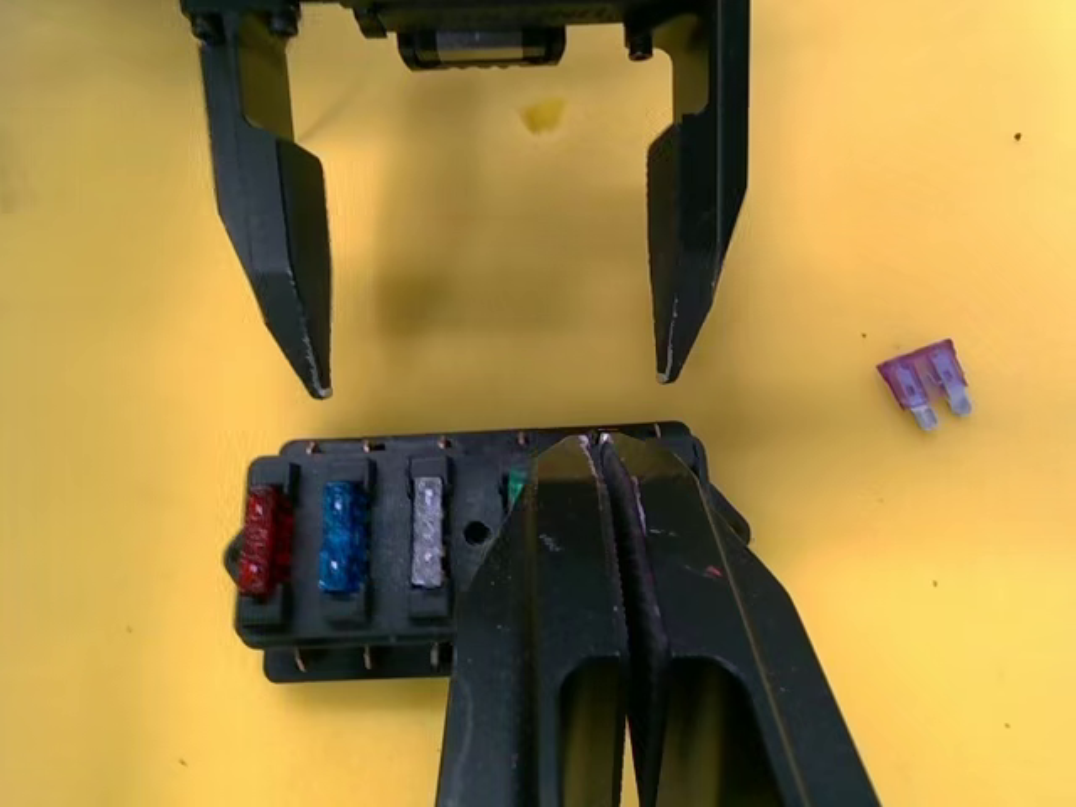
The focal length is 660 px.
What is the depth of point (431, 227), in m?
0.173
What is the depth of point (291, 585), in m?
0.120
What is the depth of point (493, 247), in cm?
17.1
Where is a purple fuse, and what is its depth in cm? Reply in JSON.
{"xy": [928, 369], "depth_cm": 15.5}
